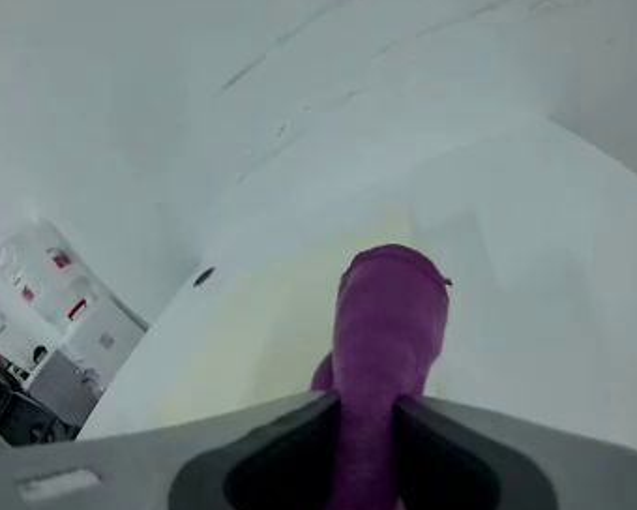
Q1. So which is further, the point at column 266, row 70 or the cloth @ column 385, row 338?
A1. the point at column 266, row 70

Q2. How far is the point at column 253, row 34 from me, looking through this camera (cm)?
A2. approximately 44cm

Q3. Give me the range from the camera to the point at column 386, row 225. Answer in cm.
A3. approximately 39cm

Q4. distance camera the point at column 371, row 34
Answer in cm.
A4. approximately 39cm

